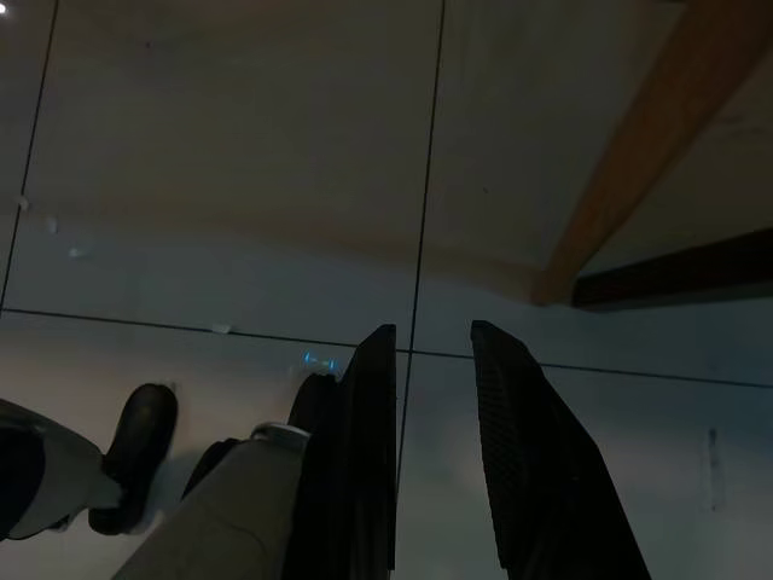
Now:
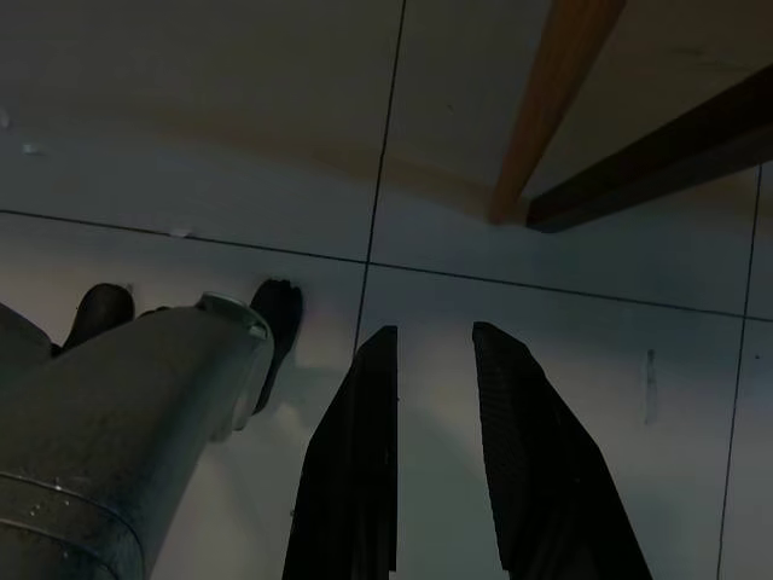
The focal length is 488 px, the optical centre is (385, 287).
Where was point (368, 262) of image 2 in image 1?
[411, 351]
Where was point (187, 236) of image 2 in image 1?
[230, 332]
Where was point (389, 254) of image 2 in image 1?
[430, 341]
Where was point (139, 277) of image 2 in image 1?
[182, 376]
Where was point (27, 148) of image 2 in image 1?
[73, 251]
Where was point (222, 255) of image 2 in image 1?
[264, 350]
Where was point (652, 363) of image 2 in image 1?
[715, 444]
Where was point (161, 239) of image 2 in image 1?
[203, 337]
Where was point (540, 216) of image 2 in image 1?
[587, 299]
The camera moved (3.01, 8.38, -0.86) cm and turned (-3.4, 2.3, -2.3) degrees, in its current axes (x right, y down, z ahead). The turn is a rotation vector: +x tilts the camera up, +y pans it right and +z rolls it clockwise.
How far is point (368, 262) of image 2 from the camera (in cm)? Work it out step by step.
Same point in image 1: (411, 351)
Lens distortion: small
Without the rotation = (411, 351) rotated by (3.4, -2.3, 2.3) degrees = (389, 322)
Disparity in y = 322 - 262 = 60 px
Pixels from centre = 322 - 287 = 35 px
Depth = (focal length * move down - pixels from centre * move ahead) / disparity = (488 * 8.38 - 35 * (-0.86)) / 60 = (4089.44 - (-30.1)) / 60 = 4119.54 / 60 = 68.7 cm
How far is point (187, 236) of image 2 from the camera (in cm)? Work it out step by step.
Same point in image 1: (230, 332)
Lens distortion: small
Without the rotation = (230, 332) rotated by (3.4, -2.3, 2.3) degrees = (208, 297)
Disparity in y = 297 - 236 = 61 px
Pixels from centre = 297 - 287 = 10 px
Depth = (focal length * move down - pixels from centre * move ahead) / disparity = (488 * 8.38 - 10 * (-0.86)) / 61 = (4089.44 - (-8.6)) / 61 = 4098.04 / 61 = 67.2 cm
